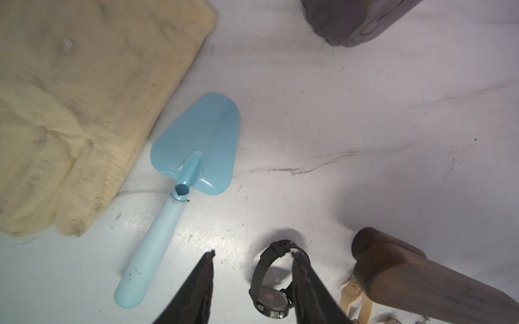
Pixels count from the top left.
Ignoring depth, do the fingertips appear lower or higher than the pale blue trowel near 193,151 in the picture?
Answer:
Lower.
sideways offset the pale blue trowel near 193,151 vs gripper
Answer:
Left 2.1 inches.
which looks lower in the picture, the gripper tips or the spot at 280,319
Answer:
The spot at 280,319.
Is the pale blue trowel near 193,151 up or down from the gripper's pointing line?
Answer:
Up.
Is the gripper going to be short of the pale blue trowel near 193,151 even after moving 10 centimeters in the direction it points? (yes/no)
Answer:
No.
